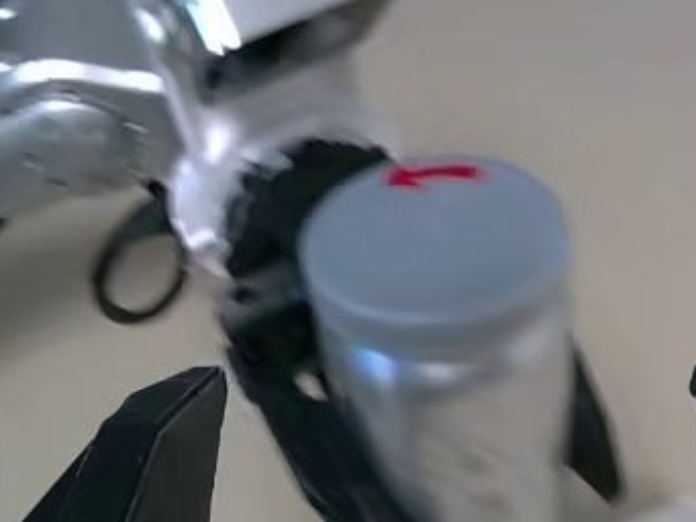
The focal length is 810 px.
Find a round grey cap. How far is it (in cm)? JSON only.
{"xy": [431, 251], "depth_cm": 13.8}
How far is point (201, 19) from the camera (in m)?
0.147
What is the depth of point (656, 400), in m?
0.335
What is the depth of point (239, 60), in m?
0.164
